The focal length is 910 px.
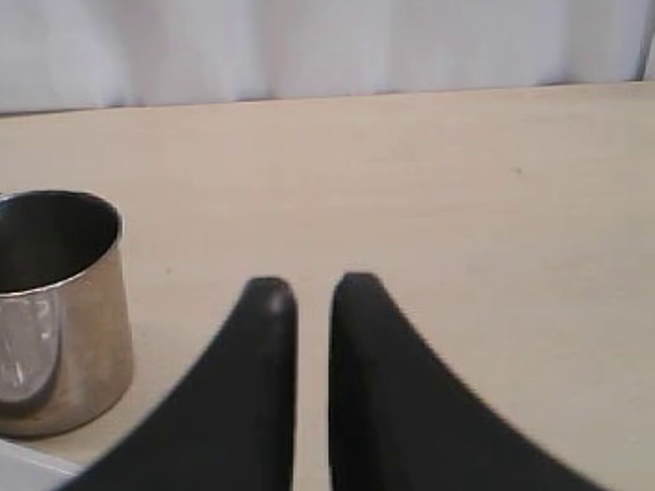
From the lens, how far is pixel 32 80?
0.688 meters

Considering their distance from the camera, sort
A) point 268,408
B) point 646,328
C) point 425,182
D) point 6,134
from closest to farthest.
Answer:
point 268,408, point 646,328, point 425,182, point 6,134

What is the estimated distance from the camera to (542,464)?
0.076 meters

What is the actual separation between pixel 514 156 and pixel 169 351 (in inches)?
11.74

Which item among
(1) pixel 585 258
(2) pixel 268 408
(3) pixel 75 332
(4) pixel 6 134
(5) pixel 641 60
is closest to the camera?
(2) pixel 268 408

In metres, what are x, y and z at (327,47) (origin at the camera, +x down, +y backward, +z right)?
(-0.154, -0.700, 0.000)

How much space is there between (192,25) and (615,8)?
33.0 cm

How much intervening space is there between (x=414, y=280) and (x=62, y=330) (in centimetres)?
20.5

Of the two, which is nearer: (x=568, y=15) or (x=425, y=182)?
(x=425, y=182)

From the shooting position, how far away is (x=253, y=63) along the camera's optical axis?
70.1cm

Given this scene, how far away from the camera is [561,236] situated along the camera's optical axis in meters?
0.554

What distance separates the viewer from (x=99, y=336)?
0.403m

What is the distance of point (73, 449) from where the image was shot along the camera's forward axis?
40.9 cm

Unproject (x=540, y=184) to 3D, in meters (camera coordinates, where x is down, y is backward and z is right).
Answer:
(-0.041, -0.606, 0.139)

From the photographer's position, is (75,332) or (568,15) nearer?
(75,332)

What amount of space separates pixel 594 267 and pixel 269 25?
0.307 metres

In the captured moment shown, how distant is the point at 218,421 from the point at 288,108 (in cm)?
63.9

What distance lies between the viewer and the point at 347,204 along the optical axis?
58.3 cm

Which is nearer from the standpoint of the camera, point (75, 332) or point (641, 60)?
point (75, 332)

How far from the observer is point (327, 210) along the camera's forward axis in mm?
576

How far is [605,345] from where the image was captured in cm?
47.0

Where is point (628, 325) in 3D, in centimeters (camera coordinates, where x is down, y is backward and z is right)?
(3.9, -48.4, 15.2)

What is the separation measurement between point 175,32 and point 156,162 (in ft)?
0.377
